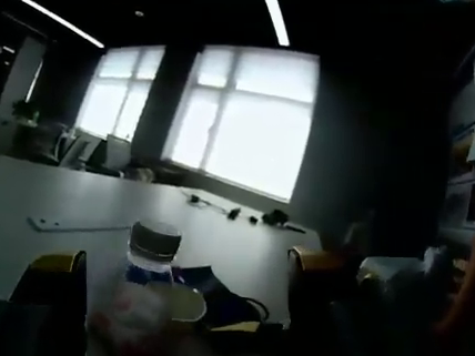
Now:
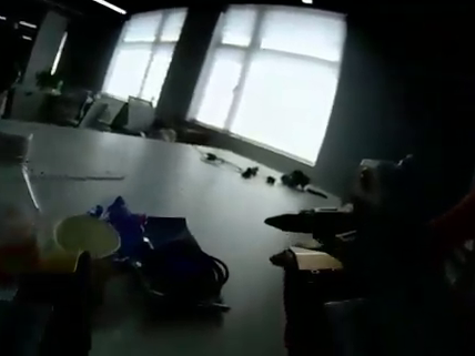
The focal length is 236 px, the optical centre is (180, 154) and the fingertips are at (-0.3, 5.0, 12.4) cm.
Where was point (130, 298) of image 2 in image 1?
[201, 348]
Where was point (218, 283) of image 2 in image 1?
[261, 319]
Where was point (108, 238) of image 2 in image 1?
[194, 303]
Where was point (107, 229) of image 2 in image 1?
[192, 294]
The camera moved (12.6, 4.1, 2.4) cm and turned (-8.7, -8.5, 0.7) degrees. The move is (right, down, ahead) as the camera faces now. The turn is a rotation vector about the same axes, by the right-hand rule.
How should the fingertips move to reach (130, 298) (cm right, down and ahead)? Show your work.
Same point in image 1: (201, 348)
Lens distortion: too large to triangulate
Depth ≈ 23.0 cm
Right of the camera ≈ -5.8 cm
Down from the camera ≈ 16.6 cm
Offset = (right, down, depth) − fingertips = (-5.8, 16.6, 23.0) − (-0.3, 5.0, 12.4) = (-5.5, 11.6, 10.6) cm
Between the fingers? no
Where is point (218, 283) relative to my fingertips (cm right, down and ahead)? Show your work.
Same point in image 1: (261, 319)
Lens distortion: too large to triangulate
Depth ≈ 28.5 cm
Right of the camera ≈ 5.1 cm
Down from the camera ≈ 17.6 cm
Offset = (right, down, depth) − fingertips = (5.1, 17.6, 28.5) − (-0.3, 5.0, 12.4) = (5.4, 12.6, 16.1) cm
Between the fingers? no
